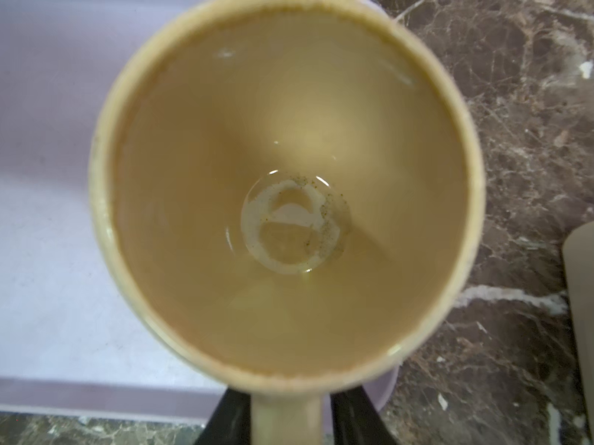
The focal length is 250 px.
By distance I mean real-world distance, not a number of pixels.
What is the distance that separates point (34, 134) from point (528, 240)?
0.295 m

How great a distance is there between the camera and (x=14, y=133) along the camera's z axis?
5.64 inches

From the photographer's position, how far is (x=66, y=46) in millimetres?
150

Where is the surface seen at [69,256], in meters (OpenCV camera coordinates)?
(-0.126, 0.018, 0.136)

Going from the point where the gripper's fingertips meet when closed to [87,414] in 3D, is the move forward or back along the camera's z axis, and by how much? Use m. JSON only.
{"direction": "forward", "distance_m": 0.024}

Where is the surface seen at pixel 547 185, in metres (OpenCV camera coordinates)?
(0.149, -0.021, 0.152)

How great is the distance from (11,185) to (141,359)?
12.0 cm

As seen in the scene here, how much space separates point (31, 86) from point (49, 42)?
1.11 inches

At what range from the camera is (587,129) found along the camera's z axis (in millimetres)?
157

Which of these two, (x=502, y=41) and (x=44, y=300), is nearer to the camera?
(x=44, y=300)

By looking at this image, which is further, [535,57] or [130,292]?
[535,57]

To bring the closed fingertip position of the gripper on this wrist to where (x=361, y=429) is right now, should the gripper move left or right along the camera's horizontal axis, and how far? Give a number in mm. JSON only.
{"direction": "right", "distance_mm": 18}

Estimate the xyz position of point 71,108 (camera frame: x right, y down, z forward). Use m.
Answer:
(-0.134, -0.064, 0.146)

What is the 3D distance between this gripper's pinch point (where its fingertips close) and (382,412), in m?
0.079

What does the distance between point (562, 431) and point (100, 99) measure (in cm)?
31.3

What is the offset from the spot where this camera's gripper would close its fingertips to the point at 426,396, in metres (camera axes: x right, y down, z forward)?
(0.073, 0.038, 0.042)

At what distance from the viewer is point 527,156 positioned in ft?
0.505

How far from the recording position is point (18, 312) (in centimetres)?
13.3

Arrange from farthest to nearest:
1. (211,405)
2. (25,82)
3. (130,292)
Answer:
1. (25,82)
2. (211,405)
3. (130,292)

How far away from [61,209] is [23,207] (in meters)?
0.021

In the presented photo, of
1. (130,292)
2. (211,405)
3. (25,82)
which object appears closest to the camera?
(130,292)

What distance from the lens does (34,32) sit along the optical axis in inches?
5.91

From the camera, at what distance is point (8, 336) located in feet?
0.430

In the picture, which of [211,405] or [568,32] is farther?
[568,32]

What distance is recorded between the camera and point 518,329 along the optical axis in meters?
0.142

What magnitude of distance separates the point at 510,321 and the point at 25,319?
26.7 cm

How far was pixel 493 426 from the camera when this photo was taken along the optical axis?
136mm
